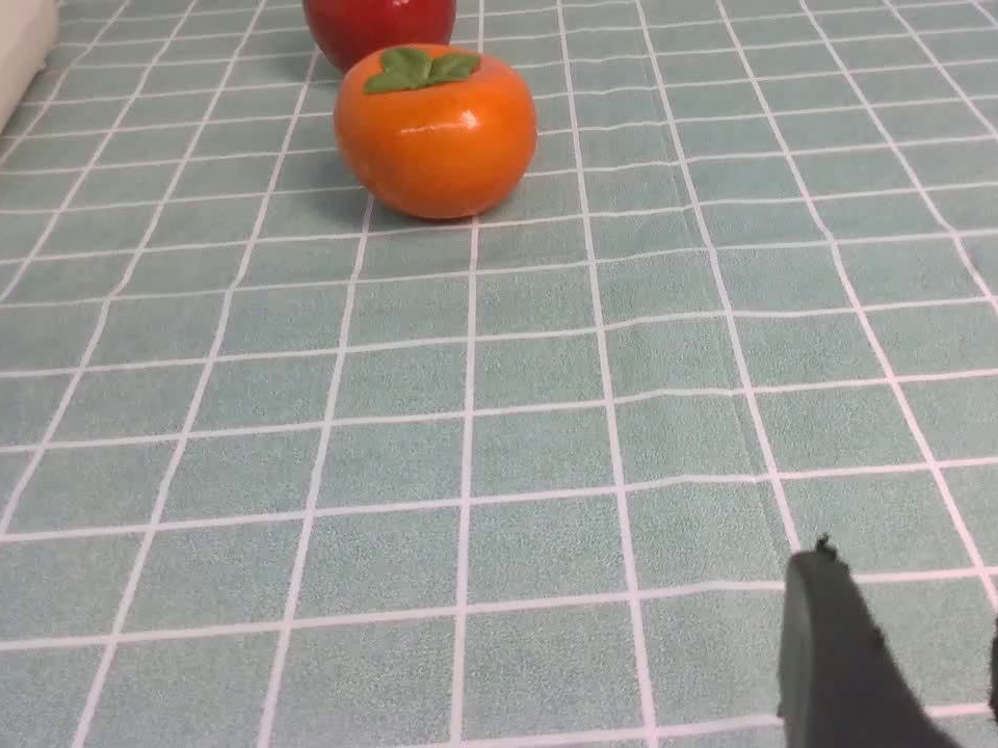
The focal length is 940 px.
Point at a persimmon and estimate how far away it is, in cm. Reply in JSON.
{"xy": [435, 102], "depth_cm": 36.9}
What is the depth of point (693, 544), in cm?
28.1
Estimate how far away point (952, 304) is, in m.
0.354
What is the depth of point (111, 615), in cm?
27.4
